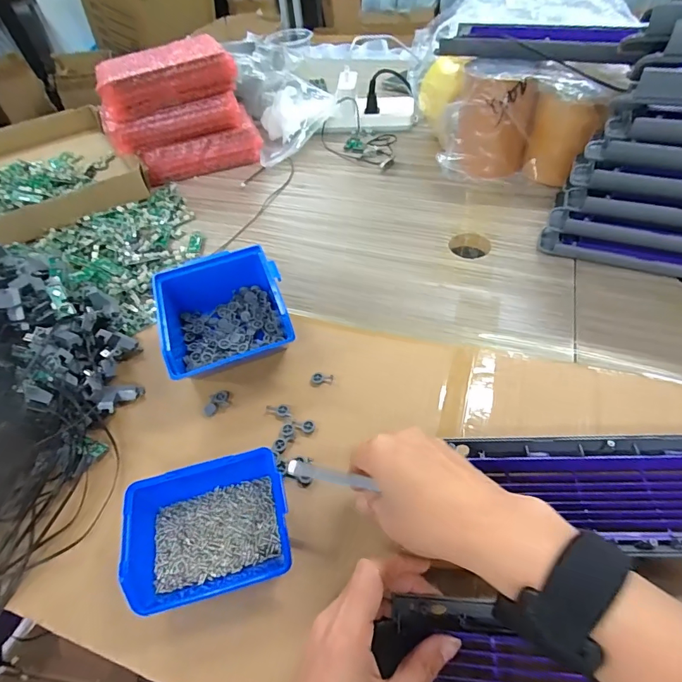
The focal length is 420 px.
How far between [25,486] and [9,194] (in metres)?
0.524

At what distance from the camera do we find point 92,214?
633 millimetres

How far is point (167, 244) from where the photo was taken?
58.9 cm

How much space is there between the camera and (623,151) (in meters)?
0.441

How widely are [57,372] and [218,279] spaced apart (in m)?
0.177

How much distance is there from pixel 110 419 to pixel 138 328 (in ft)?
0.399

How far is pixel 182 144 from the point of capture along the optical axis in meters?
0.690

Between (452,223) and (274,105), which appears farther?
(274,105)

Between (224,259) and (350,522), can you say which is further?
(224,259)

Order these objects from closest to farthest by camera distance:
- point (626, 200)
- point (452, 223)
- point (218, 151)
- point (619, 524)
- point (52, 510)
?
point (619, 524)
point (52, 510)
point (626, 200)
point (452, 223)
point (218, 151)

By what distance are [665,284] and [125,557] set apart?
58.0 centimetres

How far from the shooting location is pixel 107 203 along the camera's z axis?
0.650m

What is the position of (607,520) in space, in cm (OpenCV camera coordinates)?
(18.8, 12.7, 30.0)

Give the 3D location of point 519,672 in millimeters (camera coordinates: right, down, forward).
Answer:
(106, 197, 252)

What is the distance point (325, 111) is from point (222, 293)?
0.475m

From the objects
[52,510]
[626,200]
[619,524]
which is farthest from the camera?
[626,200]

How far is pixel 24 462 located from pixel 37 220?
1.433 feet

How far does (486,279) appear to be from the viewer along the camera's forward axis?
0.496 meters

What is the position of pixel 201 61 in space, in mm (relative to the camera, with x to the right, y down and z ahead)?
(-208, -417, 632)

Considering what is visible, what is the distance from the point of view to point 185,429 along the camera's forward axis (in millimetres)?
389

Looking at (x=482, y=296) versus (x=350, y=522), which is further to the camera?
(x=482, y=296)

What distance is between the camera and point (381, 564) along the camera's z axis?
0.246 meters

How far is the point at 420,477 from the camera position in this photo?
23.1cm
